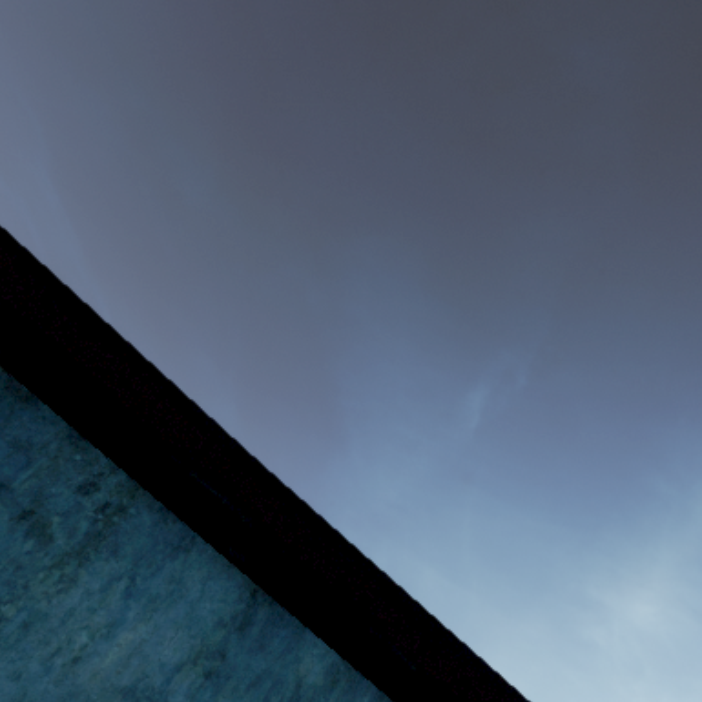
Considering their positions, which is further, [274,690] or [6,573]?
[274,690]

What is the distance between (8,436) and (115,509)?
13.4 inches

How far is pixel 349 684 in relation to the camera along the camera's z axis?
169 cm

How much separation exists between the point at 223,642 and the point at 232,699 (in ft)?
0.48

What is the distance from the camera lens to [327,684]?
166 centimetres

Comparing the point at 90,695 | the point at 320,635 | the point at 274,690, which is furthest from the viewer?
the point at 320,635

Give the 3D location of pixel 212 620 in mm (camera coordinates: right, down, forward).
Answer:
(-388, 763, 1593)

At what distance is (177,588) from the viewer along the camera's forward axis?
1.59 meters

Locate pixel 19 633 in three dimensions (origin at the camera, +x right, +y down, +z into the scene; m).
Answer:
(-0.80, 0.69, 1.38)

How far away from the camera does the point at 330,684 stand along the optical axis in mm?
1662

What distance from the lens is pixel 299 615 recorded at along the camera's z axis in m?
1.67

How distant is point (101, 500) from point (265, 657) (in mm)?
639

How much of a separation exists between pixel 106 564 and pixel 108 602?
0.32ft

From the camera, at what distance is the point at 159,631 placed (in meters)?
1.52

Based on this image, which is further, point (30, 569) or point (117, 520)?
point (117, 520)

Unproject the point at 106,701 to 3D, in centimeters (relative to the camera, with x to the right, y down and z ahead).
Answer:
(-60, 87, 140)

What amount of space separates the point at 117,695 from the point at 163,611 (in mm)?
215

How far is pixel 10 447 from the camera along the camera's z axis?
1.56 m

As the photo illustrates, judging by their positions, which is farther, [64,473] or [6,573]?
[64,473]

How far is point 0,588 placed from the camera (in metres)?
1.41

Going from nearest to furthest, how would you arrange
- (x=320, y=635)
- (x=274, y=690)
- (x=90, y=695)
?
(x=90, y=695) < (x=274, y=690) < (x=320, y=635)

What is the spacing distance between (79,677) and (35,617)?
18cm

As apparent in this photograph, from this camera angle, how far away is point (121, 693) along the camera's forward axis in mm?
1416
